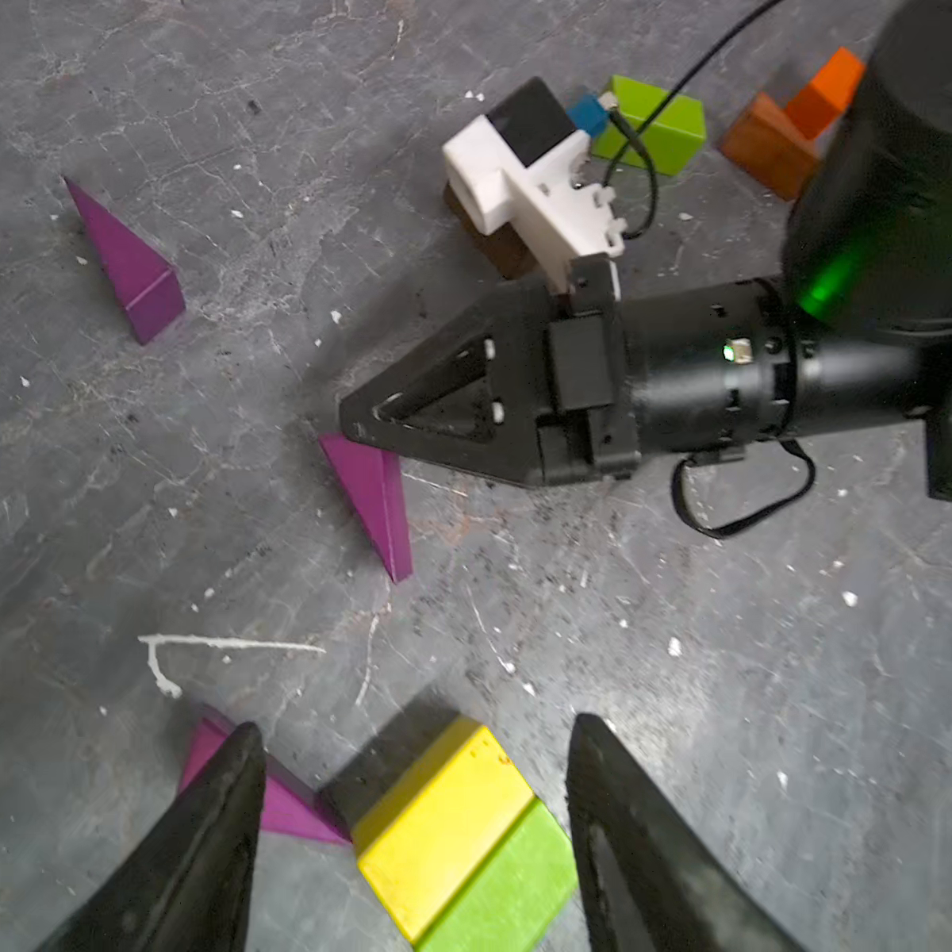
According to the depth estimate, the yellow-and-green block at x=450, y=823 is 18.0 centimeters from the camera.
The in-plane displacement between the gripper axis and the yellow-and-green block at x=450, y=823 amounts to 1.1 centimeters to the right and 9.8 centimeters down.
